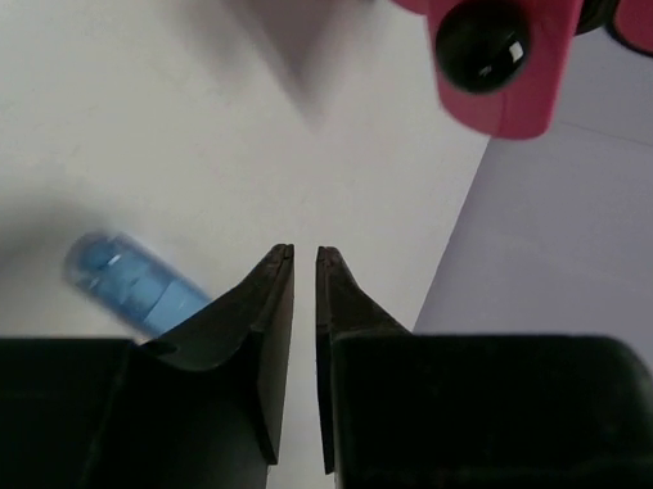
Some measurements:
L/R offset to the black knob at (482, 37): 2.1 inches right.
